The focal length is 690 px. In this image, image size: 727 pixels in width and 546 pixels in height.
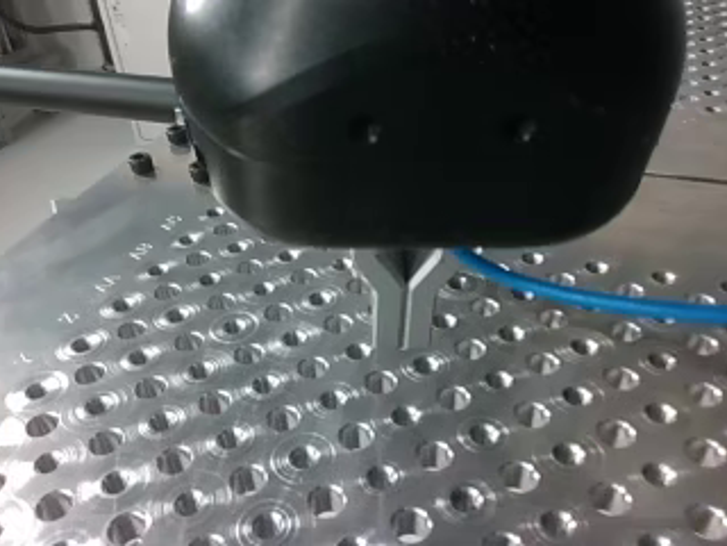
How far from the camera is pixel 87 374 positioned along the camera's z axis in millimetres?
192

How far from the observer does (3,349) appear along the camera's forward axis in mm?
204

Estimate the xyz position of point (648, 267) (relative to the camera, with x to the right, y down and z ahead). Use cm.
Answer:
(9.2, -0.2, 22.5)

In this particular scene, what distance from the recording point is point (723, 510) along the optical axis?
15.1 centimetres

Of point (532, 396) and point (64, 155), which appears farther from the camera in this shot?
point (64, 155)

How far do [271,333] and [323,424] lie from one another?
4.1 centimetres

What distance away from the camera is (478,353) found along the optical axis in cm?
19.5

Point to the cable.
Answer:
(630, 305)

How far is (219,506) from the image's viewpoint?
0.504 ft

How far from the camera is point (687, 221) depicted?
0.808 ft

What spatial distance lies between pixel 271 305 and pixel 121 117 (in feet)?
1.031

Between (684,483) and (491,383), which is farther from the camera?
(491,383)

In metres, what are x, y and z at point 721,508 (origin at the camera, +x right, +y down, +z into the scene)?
(0.078, 0.051, 0.151)

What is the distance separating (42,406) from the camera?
0.182m

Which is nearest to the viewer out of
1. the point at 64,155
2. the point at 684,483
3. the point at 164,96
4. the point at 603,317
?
the point at 684,483

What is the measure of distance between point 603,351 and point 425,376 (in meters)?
0.050

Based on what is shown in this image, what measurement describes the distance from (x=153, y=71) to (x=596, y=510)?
5.966 feet

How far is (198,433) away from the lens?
0.568ft
